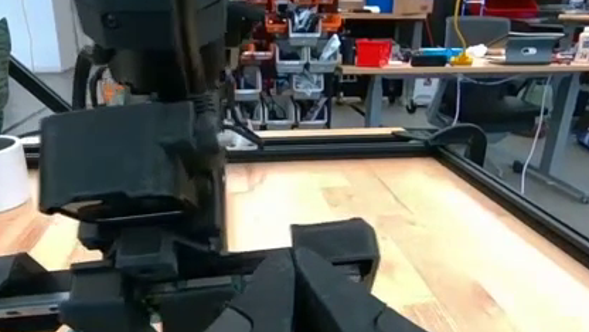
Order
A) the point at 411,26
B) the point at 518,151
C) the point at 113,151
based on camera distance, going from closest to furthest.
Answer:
the point at 113,151 < the point at 518,151 < the point at 411,26

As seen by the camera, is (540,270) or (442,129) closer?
(540,270)

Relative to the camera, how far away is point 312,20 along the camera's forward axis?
217.5cm

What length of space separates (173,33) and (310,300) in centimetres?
12.8

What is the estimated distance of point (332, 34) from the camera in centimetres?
221.7

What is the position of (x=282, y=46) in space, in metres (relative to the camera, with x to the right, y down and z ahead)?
(-0.063, -0.564, 2.226)

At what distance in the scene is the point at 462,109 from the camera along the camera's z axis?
251.6cm

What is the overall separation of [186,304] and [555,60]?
8.330 ft

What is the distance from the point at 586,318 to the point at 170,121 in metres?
0.362

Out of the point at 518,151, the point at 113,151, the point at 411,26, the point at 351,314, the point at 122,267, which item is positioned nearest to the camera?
the point at 351,314

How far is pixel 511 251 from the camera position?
0.457m

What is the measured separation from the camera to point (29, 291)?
19.1 centimetres

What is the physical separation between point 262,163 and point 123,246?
0.510 m

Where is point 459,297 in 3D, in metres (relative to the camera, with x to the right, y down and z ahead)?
(0.134, 0.108, 0.389)

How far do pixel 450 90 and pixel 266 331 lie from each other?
2.640 meters

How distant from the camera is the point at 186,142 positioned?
15.2 cm

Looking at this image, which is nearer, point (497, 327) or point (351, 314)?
point (351, 314)

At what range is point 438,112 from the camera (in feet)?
8.734

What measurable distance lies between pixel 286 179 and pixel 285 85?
5.581 feet

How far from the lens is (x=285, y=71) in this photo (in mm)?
2221

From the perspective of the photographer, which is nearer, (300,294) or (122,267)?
(300,294)

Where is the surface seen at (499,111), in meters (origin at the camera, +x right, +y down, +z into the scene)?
(1.083, -0.288, 2.611)

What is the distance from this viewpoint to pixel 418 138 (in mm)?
744
